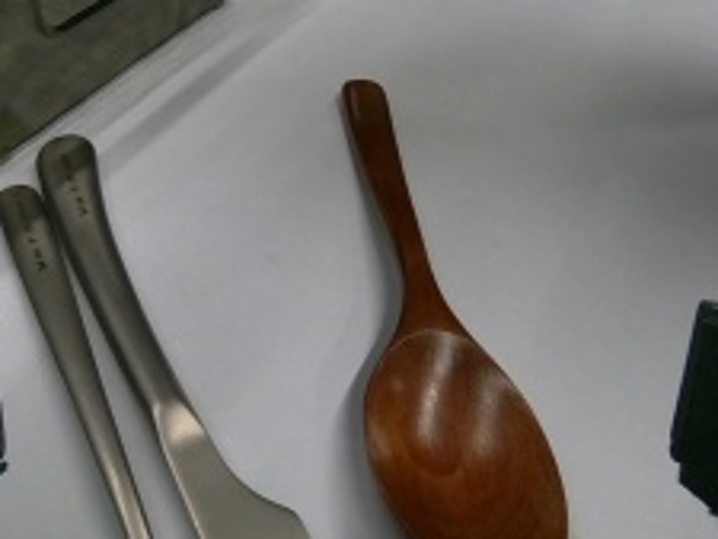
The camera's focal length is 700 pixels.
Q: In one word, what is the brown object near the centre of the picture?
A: Spoon
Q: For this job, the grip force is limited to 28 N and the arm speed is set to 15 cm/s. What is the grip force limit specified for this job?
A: The grip force limit is 28 N.
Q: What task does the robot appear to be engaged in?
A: The robot appears to be handling or sorting utensils on a white surface.
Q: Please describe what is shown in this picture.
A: A glossy brown wooden spoon lies on a white surface to the right of two metal utensils, with a greenish-grey object in the upper left corner and a dark object at the right edge.
Q: Could you estimate how far the wooden spoon seen at [445, 406] is from the camera? In m, please. No need to be exact. Just the number.
A: 0.16
